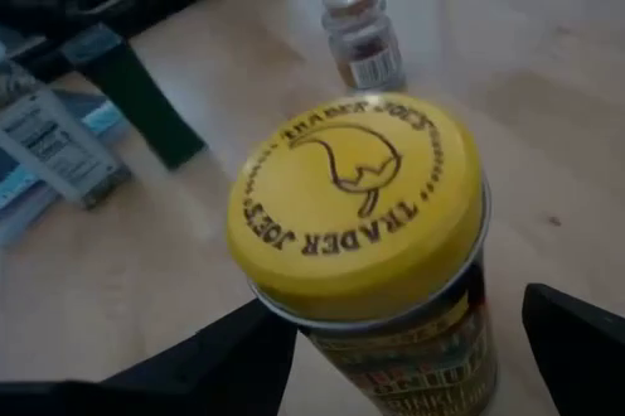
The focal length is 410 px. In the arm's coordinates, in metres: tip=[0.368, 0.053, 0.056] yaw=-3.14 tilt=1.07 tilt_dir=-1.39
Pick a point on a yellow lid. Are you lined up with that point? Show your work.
Yellow lid: pixel (355, 206)
Going straight down, the gripper lands at: (411, 296)
Gap right in the image ≈ 0.000 m
Gap up in the image ≈ -0.007 m (as if seen from straight overhead; perspective puts the point's pixel above the landing spot)
Image right, in the arm's axes = (cos(yaw), sin(yaw)) = (cos(-3.14), sin(-3.14)) = (-1.000, -0.002)
Image up, in the arm's axes = (-sin(yaw), cos(yaw)) = (0.002, -1.000)
Move = gap right · image right + gap up · image up = 0.000 · (-1.000, -0.002) + (-0.007) · (0.002, -1.000) = (0.000, 0.007) m
Target = tip + move = (0.368, 0.053) + (0.000, 0.007) = (0.368, 0.060) m
Length of the move = √(0.000² + 0.007²) = 0.007 m
Lined up (within 0.02 m)? 0.007 < 0.02, so yes
